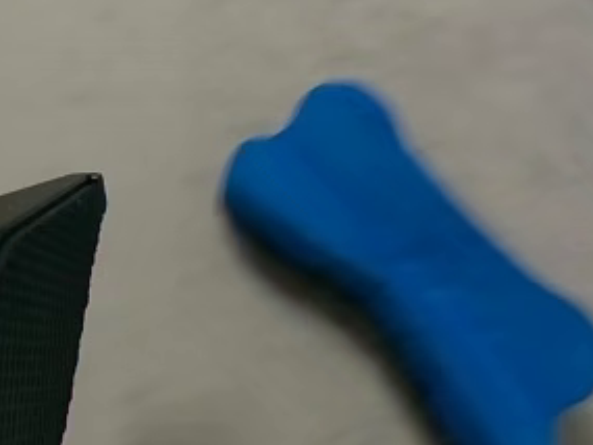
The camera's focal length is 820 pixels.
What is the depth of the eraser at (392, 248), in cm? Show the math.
Actual size ≈ 7.4 cm
Edge pixels: (280, 130), (558, 423)
Size in the image = √((558 − 280)² + (423 − 130)²) = 404 px
Depth = focal length × actual size / size in the image = 820 × 7.4 / 404 = 15.0 cm
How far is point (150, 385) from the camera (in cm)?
14.4
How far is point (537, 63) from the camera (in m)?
0.203
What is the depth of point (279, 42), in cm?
18.9
